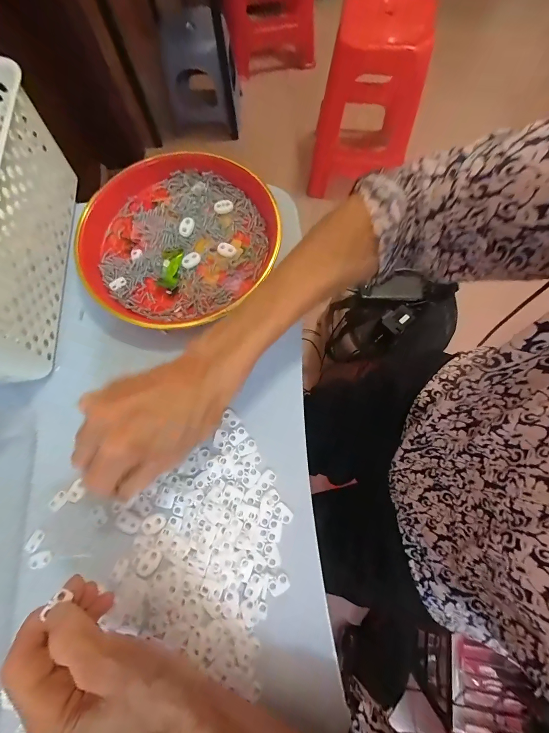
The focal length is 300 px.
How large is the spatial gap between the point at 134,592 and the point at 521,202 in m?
0.40

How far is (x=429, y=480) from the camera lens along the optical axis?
344 millimetres

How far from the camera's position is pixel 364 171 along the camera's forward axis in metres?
1.21

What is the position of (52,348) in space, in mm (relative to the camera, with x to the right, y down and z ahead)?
(-232, -19, 317)

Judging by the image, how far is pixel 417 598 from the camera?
380 millimetres

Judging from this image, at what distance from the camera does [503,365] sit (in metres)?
0.23

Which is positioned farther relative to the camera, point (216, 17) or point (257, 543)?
point (216, 17)

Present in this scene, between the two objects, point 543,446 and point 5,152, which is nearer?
point 543,446

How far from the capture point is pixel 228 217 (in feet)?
1.19

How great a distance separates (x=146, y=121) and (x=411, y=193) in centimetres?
180.3

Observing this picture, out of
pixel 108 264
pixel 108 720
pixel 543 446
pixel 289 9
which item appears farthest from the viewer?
pixel 289 9

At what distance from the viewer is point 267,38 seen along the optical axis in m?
1.64

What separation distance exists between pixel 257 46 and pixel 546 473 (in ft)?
7.33

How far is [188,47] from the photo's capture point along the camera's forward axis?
1209mm

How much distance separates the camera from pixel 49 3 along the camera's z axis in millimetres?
1064

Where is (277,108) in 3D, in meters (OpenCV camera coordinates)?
(0.016, -1.365, 1.612)

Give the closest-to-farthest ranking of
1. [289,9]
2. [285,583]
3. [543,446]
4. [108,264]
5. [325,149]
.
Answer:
[543,446] < [285,583] < [108,264] < [325,149] < [289,9]

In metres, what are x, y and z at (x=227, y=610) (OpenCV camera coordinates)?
(-0.038, 0.200, 0.250)

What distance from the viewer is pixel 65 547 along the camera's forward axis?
0.27 m

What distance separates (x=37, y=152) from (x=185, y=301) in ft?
0.68

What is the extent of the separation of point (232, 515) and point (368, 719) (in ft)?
0.56

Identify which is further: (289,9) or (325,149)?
(289,9)

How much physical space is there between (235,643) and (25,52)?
1945 mm
